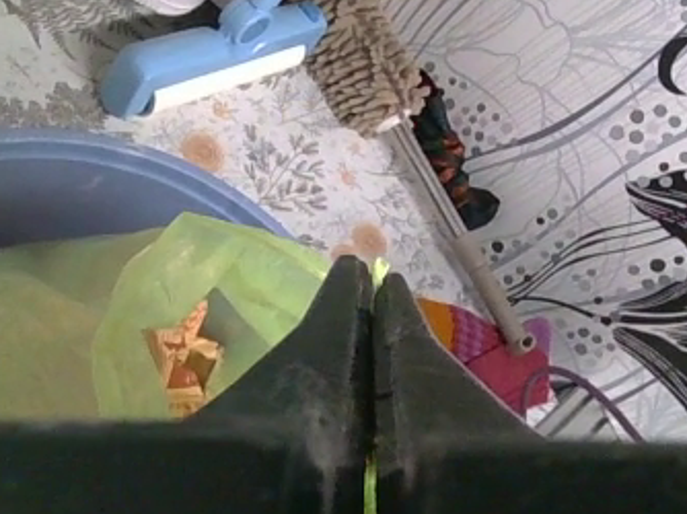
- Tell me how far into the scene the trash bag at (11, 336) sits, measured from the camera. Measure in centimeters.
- ~24.6 centimeters
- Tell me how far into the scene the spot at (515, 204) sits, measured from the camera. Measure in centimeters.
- ~90.5 centimeters
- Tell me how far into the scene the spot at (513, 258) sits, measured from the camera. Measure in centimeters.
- ~92.8 centimeters
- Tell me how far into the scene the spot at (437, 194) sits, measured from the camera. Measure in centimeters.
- ~84.1 centimeters
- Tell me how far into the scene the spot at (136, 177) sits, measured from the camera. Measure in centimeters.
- ~32.4 centimeters
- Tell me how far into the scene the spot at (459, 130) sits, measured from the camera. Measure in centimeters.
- ~92.7 centimeters
